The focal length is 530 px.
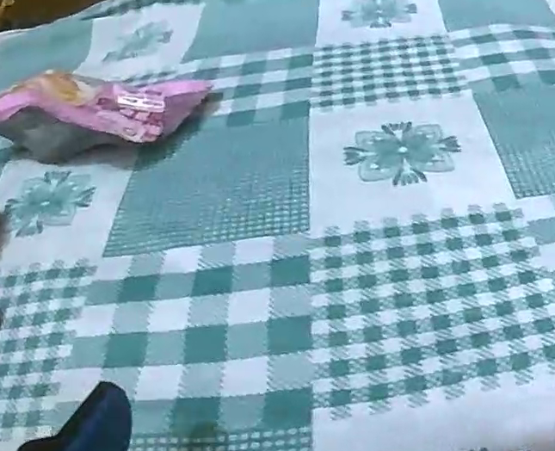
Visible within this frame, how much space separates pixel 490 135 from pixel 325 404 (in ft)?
0.47

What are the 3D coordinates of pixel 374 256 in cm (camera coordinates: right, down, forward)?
(3.3, 1.0, 18.0)

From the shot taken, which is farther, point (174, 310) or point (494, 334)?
point (174, 310)

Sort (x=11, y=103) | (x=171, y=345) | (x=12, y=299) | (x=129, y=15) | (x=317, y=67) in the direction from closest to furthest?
1. (x=171, y=345)
2. (x=12, y=299)
3. (x=11, y=103)
4. (x=317, y=67)
5. (x=129, y=15)

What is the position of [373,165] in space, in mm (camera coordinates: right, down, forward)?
(39, -25, 214)

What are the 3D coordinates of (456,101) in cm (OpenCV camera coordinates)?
(8.5, -6.0, 24.0)

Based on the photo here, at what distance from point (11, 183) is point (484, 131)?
9.00 inches

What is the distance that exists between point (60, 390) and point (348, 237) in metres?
0.11

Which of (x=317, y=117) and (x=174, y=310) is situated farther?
(x=317, y=117)

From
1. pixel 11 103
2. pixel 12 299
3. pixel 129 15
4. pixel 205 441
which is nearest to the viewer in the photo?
pixel 205 441

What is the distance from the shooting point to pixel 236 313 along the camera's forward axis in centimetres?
17.1

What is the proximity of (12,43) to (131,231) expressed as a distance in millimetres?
253

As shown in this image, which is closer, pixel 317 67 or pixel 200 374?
pixel 200 374

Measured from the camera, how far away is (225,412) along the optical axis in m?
0.14

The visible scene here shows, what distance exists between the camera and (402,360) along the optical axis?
0.489 feet

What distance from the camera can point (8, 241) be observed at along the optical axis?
213 mm

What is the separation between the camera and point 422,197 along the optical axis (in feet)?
0.65

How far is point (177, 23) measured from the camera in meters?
0.34

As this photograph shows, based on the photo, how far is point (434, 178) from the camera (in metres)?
0.20

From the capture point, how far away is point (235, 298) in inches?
6.92

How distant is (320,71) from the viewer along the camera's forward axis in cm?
27.8

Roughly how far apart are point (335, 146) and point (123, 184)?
0.10 m

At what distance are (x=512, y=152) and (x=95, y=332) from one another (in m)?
0.18
